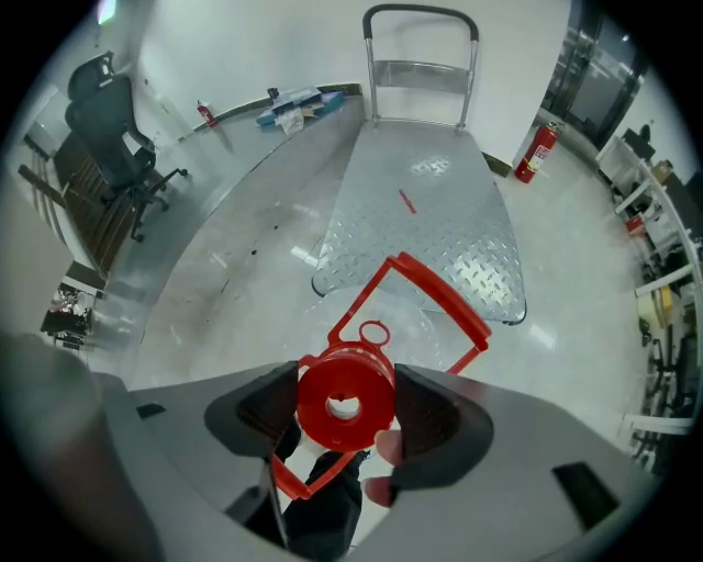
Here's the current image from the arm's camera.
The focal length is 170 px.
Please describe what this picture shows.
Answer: A fisheye view of a gripper holding a red part with a round hole and a frame, in a room with a metal platform trolley, an office chair and cluttered shelves.
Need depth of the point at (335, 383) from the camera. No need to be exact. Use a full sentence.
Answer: Relative to the camera, the point at (335, 383) sits at a depth of 9 centimeters.
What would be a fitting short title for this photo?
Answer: Gripper holding a red object
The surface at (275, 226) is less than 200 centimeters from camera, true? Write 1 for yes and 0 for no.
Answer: 1
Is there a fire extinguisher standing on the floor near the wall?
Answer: Yes, a red one
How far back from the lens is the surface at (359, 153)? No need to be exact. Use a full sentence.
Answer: By my estimate, the surface at (359, 153) is 63 centimeters from the camera.
